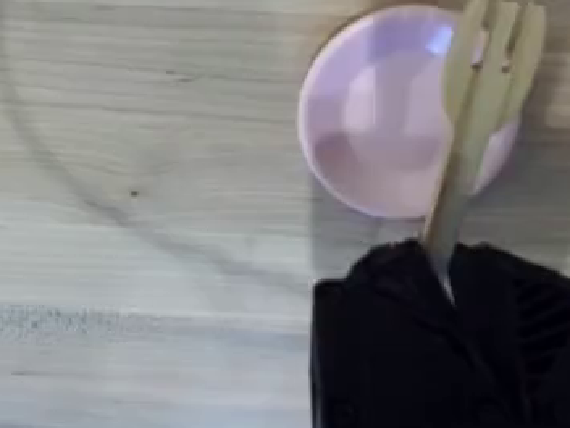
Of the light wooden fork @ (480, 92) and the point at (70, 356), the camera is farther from the point at (70, 356).
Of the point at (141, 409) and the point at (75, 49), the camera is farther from the point at (141, 409).
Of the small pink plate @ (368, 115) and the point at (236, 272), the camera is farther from the point at (236, 272).
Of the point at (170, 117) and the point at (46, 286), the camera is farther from the point at (46, 286).
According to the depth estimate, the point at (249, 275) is 10.3 inches from the camera.
